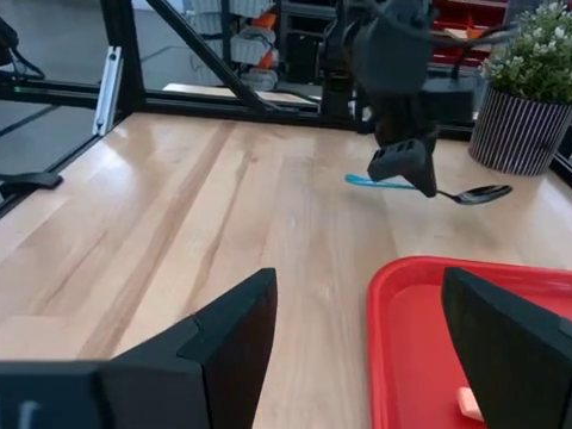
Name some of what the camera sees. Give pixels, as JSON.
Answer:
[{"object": "spoon", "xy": [480, 194]}]

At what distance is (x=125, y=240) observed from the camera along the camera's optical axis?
0.38 metres

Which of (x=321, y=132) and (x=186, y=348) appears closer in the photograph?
(x=186, y=348)

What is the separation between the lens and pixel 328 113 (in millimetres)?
644

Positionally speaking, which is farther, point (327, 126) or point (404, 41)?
point (327, 126)

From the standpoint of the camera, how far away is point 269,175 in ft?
1.64

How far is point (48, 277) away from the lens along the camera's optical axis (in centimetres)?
34.0

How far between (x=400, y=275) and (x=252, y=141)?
0.33 metres

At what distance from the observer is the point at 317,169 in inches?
20.48

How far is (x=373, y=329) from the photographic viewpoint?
10.92 inches

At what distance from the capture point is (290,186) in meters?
0.48

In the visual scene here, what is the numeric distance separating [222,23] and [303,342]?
6.963 feet

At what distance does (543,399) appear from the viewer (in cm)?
6.0

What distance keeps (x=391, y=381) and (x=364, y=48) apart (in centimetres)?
26.0

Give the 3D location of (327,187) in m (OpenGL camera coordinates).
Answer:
(0.053, 0.034, -0.483)

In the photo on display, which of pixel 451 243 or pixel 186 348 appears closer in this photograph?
pixel 186 348

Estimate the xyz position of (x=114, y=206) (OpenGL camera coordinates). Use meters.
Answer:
(-0.182, 0.008, -0.429)

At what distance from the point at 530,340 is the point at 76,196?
1.537ft
